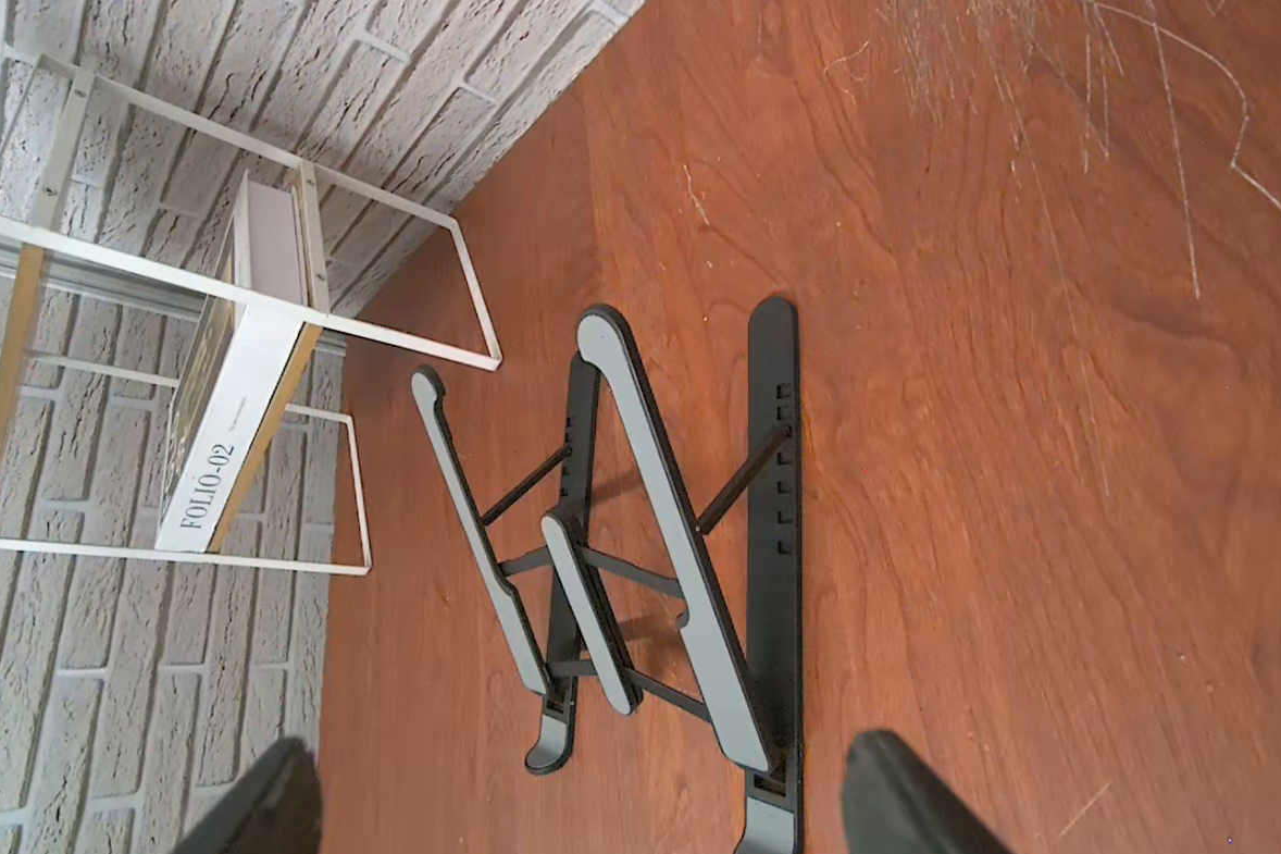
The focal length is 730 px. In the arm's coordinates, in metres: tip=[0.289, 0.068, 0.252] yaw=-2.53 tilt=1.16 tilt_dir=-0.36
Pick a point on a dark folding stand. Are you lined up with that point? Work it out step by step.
Dark folding stand: at (750, 707)
Where the gripper would land if it went straight down: (1199, 732)
Offset right in the image ≈ -0.153 m
Offset up in the image ≈ 0.003 m
Image right, in the arm's axes = (cos(yaw), sin(yaw)) = (cos(-2.53), sin(-2.53)) = (-0.819, -0.574)
Image up, in the arm's axes = (-sin(yaw), cos(yaw)) = (0.574, -0.819)
Move = offset right × image right + offset up × image up = -0.153 × (-0.819, -0.574) + 0.003 × (0.574, -0.819) = (0.127, 0.085) m
Target = tip + move = (0.289, 0.068) + (0.127, 0.085) = (0.416, 0.153) m
Distance to move = √(0.127² + 0.085²) = 0.153 m
Lined up (within 0.02 m)? 0.153 ≥ 0.02, so no
